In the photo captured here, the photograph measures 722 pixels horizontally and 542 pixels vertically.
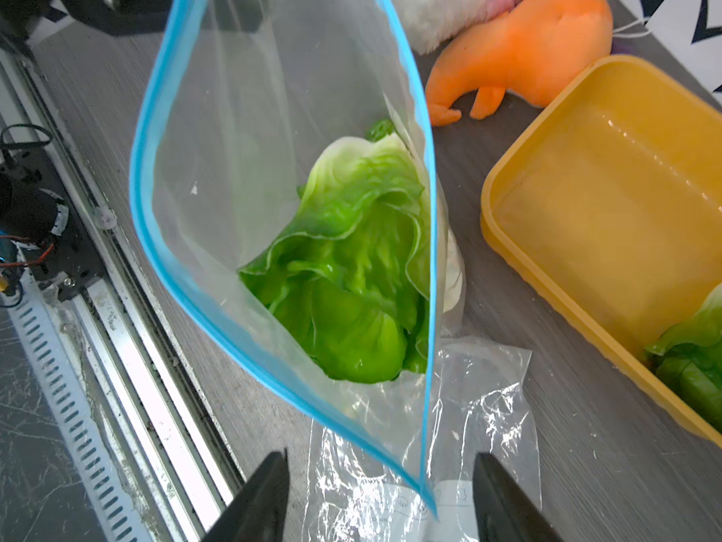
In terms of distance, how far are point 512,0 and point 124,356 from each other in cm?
57.5

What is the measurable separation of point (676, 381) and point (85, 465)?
59.9cm

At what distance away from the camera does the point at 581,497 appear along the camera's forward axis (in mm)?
319

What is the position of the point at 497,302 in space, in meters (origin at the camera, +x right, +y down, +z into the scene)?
(0.156, 0.034, 0.371)

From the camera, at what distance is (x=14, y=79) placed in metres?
0.512

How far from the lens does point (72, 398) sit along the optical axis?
402mm

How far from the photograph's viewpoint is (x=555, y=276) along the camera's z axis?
1.174 ft

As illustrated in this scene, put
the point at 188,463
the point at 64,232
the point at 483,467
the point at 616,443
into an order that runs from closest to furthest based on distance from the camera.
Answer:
the point at 483,467, the point at 616,443, the point at 188,463, the point at 64,232

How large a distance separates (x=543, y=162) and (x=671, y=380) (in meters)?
0.248

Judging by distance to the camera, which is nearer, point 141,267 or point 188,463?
point 188,463

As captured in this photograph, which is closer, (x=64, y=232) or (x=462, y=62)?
(x=462, y=62)

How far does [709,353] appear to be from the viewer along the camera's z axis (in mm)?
256

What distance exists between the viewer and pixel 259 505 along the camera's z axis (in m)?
0.075

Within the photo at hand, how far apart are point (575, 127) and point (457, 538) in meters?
0.444

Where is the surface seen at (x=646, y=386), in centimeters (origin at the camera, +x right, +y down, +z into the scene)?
(26.8, 10.1, 29.1)

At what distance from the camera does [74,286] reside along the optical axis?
428mm

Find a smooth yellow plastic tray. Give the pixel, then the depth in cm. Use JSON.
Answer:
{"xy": [604, 223], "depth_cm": 36.3}

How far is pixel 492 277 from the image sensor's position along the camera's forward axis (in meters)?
0.378
